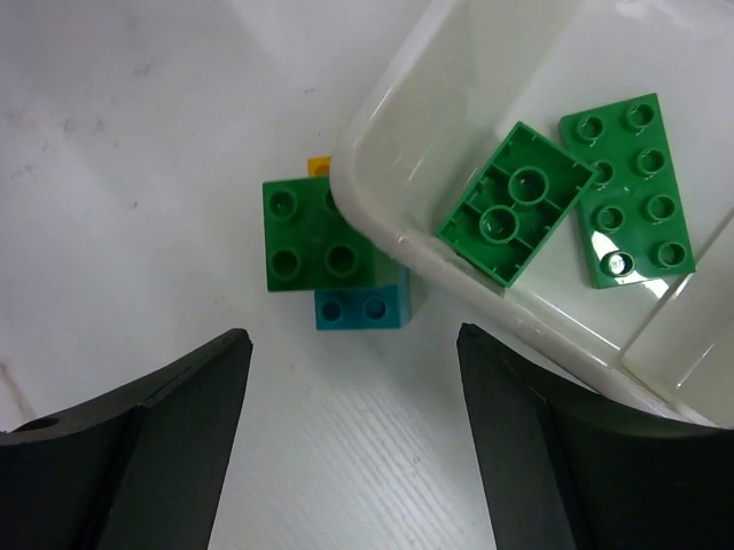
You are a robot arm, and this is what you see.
In a vertically flipped version of this photo, is the green brick near (635, 240) on the right or left?
A: right
B: left
A
Of the two upright gridlines in a rule-of-thirds overlay, which one, right or left, is more distant from the white tray near (579, 50)?
A: left
B: right
A
